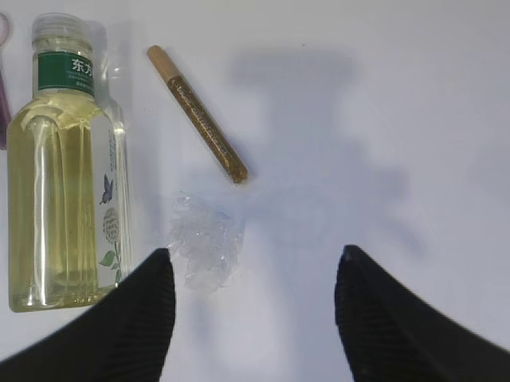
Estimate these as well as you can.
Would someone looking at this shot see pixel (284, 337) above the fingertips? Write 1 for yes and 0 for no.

0.

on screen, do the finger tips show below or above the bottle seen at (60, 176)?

The finger tips appear below the bottle seen at (60, 176) in the image.

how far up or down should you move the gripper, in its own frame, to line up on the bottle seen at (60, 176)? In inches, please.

The gripper should go 1.2 inches down.

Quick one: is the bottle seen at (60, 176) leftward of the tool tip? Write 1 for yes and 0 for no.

1

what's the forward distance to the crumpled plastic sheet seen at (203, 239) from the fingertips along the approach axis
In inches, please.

Something like 5.9 inches.

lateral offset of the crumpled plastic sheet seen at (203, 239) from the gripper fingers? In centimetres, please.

Best guess: 3.5 centimetres left.

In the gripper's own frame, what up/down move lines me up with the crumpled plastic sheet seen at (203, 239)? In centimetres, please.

You'd move 9.3 centimetres down.

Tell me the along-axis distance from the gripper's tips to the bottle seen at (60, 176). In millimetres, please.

Looks like 133 millimetres.

